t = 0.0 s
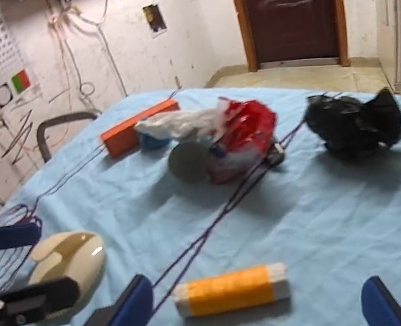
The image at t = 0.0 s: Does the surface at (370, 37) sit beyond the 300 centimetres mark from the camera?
no
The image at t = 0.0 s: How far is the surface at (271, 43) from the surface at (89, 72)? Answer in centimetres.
175.9 centimetres
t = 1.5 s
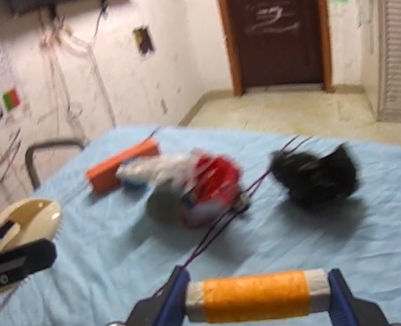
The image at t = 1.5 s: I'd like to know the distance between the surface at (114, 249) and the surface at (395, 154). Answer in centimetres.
28.6 centimetres
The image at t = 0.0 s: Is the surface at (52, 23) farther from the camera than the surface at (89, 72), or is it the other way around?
the surface at (89, 72)
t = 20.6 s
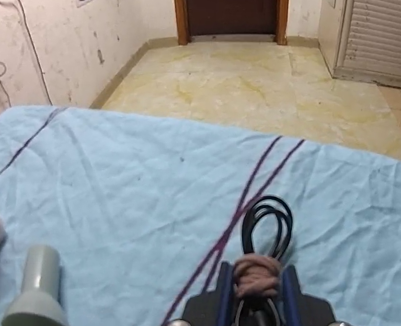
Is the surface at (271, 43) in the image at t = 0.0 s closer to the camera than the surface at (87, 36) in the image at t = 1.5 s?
no
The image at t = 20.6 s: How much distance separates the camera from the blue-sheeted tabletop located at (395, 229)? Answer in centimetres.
12.8 centimetres
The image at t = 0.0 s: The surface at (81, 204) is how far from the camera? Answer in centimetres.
26.1 centimetres
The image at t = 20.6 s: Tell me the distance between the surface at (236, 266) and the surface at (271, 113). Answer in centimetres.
149.3 centimetres
